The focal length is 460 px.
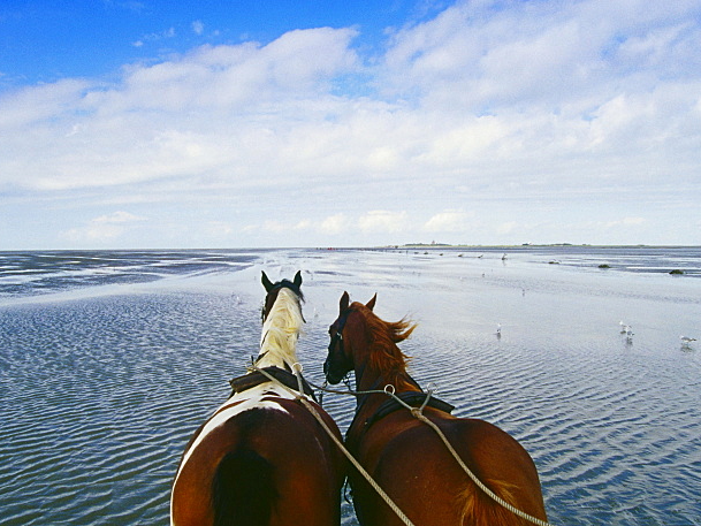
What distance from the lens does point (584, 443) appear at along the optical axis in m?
7.38

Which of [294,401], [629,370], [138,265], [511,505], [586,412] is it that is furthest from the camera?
[138,265]

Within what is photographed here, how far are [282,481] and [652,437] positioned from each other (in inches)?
298

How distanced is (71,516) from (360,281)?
107ft

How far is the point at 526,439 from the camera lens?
7.53 metres

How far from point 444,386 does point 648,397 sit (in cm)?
421

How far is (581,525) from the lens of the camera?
5261 millimetres

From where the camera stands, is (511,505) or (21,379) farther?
(21,379)

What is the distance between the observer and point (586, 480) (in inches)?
245

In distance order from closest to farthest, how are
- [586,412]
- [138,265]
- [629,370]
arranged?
[586,412]
[629,370]
[138,265]

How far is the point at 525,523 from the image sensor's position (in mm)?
2559

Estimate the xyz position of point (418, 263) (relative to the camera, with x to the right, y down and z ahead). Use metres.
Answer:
(10.30, 0.49, 71.60)

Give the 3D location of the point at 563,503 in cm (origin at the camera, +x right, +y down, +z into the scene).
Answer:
(269, 307, 567)

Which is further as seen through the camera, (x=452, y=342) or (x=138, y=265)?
(x=138, y=265)

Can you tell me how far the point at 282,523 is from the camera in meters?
2.61

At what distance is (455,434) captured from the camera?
9.73 ft

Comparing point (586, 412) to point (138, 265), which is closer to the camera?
point (586, 412)

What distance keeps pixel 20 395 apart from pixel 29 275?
37482 millimetres

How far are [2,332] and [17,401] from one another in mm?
8403

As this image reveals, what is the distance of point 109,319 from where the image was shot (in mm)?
18303

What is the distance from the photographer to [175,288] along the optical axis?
30918 millimetres

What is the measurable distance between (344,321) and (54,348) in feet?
39.1

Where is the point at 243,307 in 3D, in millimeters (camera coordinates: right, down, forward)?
(-5269, 2329, 22293)
